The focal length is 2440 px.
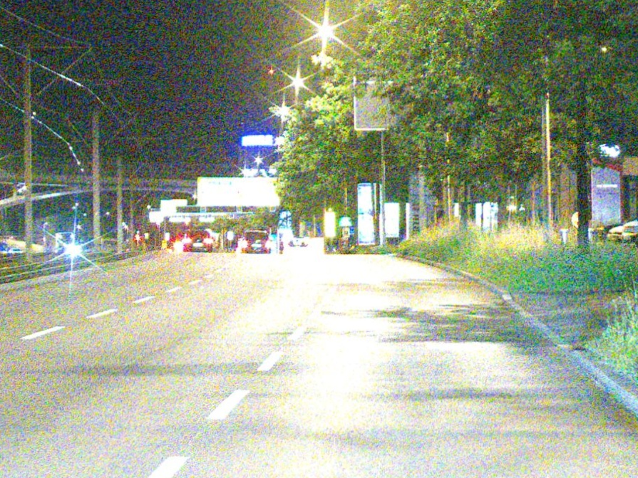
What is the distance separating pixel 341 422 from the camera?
17.6 m

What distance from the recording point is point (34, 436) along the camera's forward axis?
16339 mm

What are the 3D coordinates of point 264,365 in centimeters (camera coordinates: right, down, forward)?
(-53, 123, 2407)

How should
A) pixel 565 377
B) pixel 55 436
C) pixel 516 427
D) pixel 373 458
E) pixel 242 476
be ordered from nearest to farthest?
pixel 242 476 < pixel 373 458 < pixel 55 436 < pixel 516 427 < pixel 565 377

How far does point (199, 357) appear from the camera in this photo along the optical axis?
991 inches

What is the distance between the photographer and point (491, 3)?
45.9 m

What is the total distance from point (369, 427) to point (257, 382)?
457 cm

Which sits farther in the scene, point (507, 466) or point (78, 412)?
point (78, 412)

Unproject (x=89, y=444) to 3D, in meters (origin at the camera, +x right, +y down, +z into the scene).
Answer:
(-1.45, 1.30, 15.52)

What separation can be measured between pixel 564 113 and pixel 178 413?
3851 cm

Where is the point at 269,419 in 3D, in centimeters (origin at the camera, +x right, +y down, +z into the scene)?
(-36, 129, 1767)

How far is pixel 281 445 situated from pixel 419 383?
6.10 metres

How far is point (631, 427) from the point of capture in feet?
56.8

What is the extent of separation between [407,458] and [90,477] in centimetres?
222

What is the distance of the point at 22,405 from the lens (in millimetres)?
18680

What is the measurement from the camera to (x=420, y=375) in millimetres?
22569

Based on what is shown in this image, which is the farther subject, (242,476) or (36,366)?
(36,366)

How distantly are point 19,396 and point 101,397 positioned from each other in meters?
0.66

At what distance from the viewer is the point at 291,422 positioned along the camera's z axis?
17.5 metres

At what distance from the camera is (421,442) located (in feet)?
52.5

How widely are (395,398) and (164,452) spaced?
4.76 m

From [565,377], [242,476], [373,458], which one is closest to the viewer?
[242,476]

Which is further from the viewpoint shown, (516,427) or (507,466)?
(516,427)
